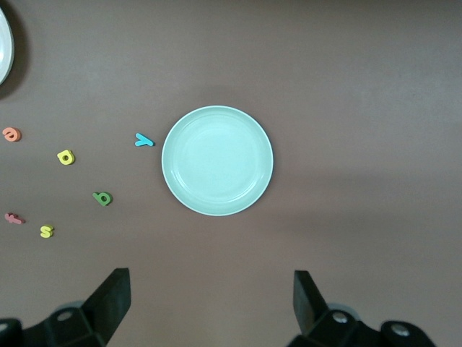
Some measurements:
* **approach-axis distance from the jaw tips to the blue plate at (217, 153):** 36 cm.
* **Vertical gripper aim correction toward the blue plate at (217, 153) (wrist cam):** Up.
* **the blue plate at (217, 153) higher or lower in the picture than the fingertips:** Higher.
